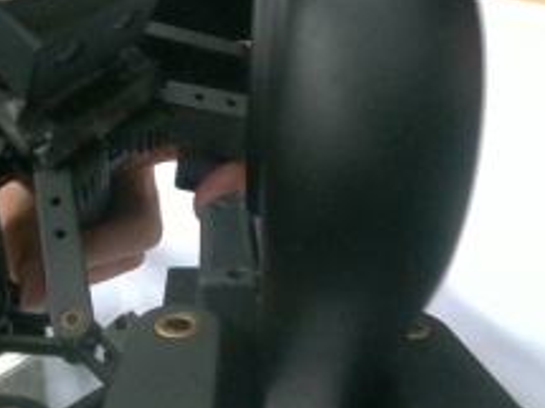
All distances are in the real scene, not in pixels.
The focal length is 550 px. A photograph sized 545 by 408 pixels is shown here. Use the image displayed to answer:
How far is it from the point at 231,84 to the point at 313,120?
0.150 meters

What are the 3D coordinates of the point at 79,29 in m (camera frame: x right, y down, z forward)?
(-0.052, -0.048, 0.145)

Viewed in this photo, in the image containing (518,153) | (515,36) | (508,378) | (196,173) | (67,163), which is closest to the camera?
(67,163)

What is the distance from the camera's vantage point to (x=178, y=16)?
1.013 m

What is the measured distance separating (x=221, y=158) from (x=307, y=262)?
13.3cm

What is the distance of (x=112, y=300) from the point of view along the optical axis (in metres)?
0.379

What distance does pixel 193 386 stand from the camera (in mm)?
62

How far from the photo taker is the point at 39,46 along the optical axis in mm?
136

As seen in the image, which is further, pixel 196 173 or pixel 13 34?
pixel 196 173

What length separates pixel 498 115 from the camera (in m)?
0.409

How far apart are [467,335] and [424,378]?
231 mm

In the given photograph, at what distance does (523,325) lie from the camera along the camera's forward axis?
0.911 feet

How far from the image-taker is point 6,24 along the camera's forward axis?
13.4 cm

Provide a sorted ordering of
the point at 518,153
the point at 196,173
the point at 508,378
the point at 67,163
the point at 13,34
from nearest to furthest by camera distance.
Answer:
the point at 13,34 → the point at 67,163 → the point at 196,173 → the point at 508,378 → the point at 518,153

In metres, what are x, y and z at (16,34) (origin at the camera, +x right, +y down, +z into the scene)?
(-0.066, -0.044, 0.134)

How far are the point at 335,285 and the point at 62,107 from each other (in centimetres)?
13.0

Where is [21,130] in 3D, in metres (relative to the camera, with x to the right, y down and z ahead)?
(-0.072, -0.021, 0.151)

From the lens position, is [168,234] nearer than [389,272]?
No

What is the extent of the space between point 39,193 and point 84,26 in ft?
0.156

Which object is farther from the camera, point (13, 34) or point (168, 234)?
point (168, 234)

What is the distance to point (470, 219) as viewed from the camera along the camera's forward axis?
34.1 cm

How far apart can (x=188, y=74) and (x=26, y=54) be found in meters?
0.061

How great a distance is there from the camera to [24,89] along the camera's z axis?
0.149 m
